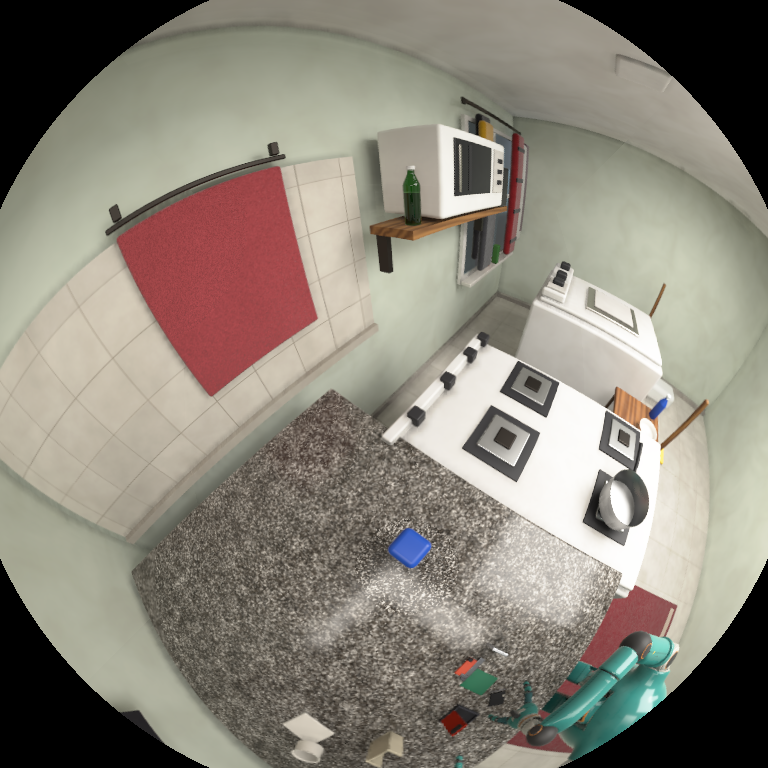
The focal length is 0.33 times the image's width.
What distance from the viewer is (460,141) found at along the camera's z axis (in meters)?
0.677

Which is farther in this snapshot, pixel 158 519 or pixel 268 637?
pixel 158 519

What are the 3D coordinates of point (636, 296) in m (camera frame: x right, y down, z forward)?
(3.004, -1.041, 1.821)

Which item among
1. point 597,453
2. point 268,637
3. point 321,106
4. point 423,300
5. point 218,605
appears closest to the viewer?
point 268,637

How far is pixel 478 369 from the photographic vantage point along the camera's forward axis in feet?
3.988

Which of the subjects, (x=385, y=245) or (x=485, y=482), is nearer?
(x=485, y=482)

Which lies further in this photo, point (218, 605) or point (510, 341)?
point (510, 341)

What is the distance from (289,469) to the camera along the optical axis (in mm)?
916

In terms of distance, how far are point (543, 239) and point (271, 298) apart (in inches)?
124.49

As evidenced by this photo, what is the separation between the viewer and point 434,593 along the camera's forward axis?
58.6 centimetres

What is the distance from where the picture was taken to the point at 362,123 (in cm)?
73.0

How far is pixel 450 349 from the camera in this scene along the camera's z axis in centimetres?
261.8

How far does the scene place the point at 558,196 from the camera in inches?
72.60

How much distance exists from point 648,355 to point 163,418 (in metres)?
2.679

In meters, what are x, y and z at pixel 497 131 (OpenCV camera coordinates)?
(1.048, -2.331, 1.338)

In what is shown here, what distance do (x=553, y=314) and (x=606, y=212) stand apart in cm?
189.5

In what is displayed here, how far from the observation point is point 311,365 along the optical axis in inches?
50.16

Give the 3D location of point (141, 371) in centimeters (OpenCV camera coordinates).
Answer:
(-84.2, -4.3, 59.7)

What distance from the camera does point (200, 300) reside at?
2.183ft

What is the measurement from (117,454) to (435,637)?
1303 millimetres

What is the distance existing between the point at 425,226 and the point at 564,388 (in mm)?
1026

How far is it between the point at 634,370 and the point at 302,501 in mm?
2100

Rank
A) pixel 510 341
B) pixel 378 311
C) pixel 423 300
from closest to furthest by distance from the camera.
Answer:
pixel 378 311, pixel 423 300, pixel 510 341
